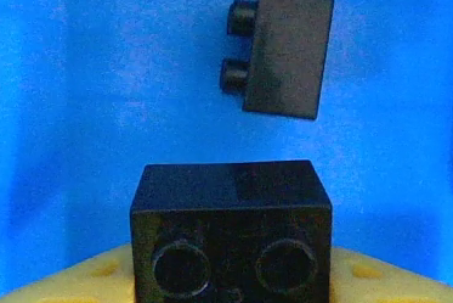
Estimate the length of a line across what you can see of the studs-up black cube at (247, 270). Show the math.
Physical span ≈ 3.1 cm
Edge pixels: (134, 275), (329, 268)
Span in the image = √((329 − 134)² + (275 − 268)²) = 195 px
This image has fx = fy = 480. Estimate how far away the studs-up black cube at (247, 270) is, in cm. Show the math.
Distance from the camera = focal length × physical span ÷ span in the image = 480 × 3.1 ÷ 195 = 7.6 cm
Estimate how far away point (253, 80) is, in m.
0.120
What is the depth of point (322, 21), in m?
0.119
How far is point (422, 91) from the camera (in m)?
0.154
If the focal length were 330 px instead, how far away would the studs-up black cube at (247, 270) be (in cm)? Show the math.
Distance from the camera = focal length × physical span ÷ span in the image = 330 × 3.1 ÷ 195 = 5.2 cm
